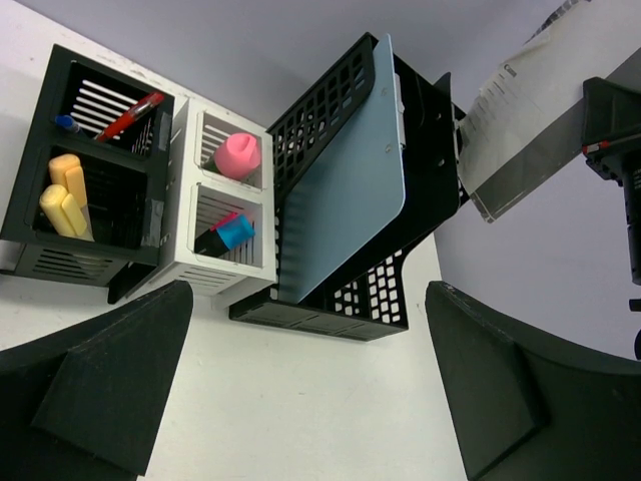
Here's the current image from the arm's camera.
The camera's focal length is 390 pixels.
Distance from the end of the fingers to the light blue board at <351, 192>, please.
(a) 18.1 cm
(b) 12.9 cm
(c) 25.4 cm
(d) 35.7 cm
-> (c)
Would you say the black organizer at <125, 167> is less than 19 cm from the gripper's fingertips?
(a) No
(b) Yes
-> (a)
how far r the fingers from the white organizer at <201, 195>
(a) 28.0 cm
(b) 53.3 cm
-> (a)
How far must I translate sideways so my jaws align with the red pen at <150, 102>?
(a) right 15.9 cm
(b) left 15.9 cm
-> (b)
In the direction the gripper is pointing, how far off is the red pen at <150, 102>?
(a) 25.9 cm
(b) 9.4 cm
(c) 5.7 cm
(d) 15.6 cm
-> (a)
